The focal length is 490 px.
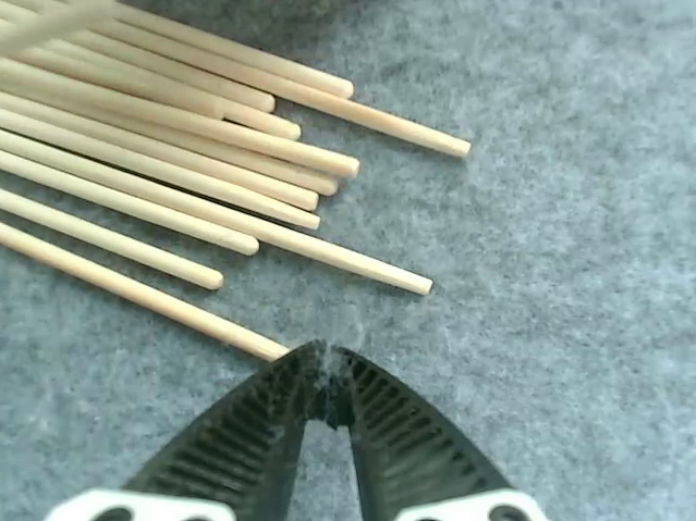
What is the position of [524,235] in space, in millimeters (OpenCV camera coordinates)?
(50, -7, 139)

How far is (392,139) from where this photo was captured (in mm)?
146

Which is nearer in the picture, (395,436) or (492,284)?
(395,436)

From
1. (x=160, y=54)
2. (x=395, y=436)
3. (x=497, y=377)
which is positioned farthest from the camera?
(x=160, y=54)

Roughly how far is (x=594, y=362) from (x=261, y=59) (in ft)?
0.424

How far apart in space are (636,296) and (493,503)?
0.088 meters

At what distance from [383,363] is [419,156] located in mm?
61

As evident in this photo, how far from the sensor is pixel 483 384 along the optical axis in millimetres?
133

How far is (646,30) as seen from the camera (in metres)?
0.146

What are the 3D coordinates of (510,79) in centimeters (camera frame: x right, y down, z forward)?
(4.9, -5.4, 14.7)

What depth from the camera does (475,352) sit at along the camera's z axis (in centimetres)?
13.5

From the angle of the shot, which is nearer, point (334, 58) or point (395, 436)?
point (395, 436)

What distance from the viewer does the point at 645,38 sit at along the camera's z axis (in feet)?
0.478

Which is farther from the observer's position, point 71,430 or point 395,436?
point 71,430

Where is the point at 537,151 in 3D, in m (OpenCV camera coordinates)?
(0.055, -0.032, 0.142)

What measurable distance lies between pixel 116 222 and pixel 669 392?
0.163 m

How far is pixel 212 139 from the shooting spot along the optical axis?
0.148 meters

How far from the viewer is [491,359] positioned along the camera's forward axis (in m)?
0.134

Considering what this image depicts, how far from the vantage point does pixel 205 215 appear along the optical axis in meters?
0.143

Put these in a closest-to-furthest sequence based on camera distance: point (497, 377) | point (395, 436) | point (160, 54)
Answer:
point (395, 436) → point (497, 377) → point (160, 54)

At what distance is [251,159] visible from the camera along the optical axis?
146 millimetres

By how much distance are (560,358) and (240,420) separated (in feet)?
0.286

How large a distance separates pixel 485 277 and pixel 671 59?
87 mm
